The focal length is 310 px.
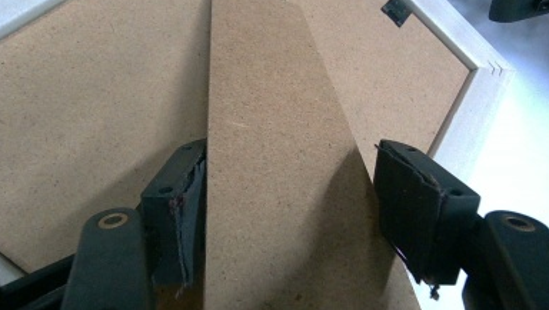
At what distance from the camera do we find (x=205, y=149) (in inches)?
3.46

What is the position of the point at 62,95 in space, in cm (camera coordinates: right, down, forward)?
(-7.2, -2.0, 10.2)

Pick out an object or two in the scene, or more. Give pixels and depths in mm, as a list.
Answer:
- stand (278, 180): 82 mm

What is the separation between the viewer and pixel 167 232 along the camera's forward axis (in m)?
0.067

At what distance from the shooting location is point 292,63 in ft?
0.342

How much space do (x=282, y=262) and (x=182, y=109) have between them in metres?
0.071

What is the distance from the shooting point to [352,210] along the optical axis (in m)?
0.084

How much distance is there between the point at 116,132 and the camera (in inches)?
4.16

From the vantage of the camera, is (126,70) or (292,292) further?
(126,70)

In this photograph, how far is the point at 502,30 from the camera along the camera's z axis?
0.229 meters

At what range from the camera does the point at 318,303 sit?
69 millimetres

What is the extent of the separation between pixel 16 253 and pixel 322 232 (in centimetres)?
8.8

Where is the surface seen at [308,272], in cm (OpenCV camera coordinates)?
(0.8, 2.7, 7.2)

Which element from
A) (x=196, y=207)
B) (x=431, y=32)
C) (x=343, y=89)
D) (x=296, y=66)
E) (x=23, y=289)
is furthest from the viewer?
(x=431, y=32)

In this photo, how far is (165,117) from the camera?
0.113 m

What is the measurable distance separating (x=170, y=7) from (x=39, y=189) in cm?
8.3

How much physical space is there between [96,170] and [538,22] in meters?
0.324

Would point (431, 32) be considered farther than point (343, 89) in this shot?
Yes
